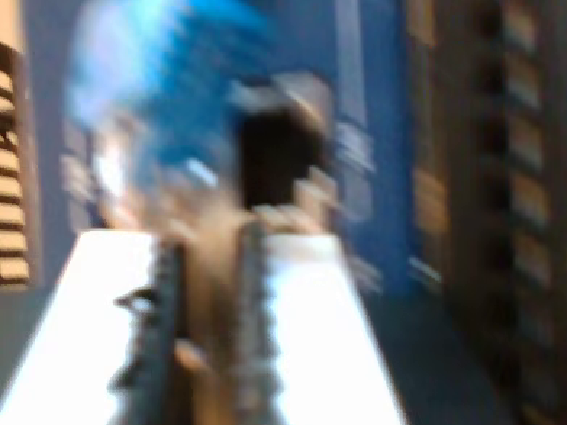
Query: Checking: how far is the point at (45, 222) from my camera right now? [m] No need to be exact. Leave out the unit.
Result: 0.10
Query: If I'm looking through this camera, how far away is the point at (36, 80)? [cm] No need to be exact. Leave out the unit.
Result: 10
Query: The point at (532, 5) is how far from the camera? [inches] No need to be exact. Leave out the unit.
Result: 3
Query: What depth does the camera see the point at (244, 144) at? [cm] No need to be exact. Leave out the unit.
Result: 10
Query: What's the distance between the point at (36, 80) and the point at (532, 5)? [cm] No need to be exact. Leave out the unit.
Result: 5
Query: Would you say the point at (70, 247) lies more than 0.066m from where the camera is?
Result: Yes.
